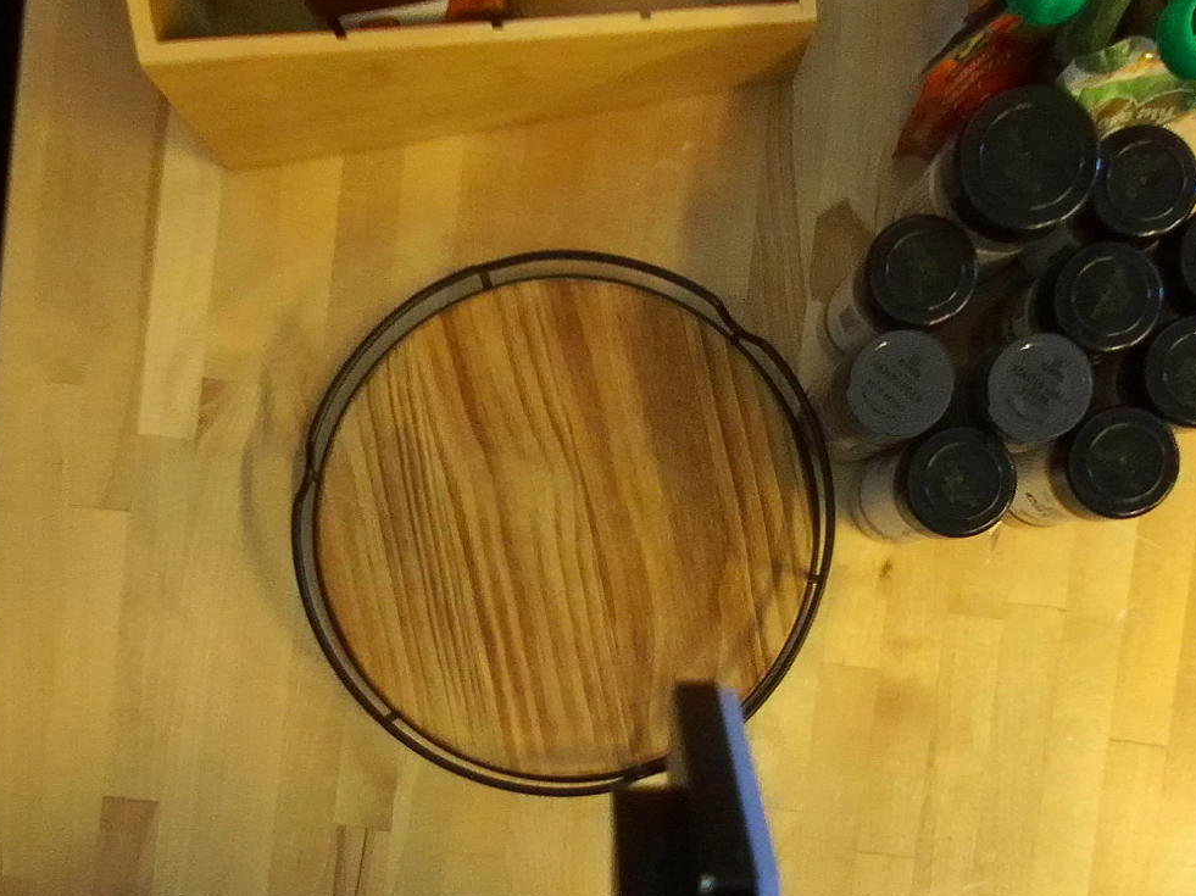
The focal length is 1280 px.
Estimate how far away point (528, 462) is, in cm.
58.5
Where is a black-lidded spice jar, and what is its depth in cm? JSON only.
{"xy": [939, 483], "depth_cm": 49.9}
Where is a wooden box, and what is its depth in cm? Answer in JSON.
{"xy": [638, 29], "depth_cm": 51.6}
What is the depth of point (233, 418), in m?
0.611
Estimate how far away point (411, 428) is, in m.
0.585
